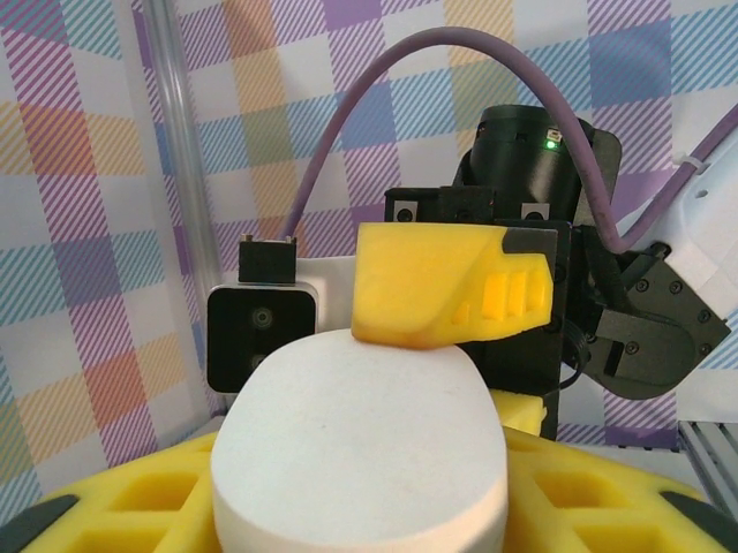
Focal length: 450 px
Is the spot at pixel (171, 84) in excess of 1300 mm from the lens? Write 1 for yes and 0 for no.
0

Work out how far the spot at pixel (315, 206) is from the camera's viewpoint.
749 mm

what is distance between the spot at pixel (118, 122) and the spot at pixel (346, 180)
364 mm

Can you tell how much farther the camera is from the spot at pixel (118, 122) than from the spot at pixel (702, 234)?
475 mm

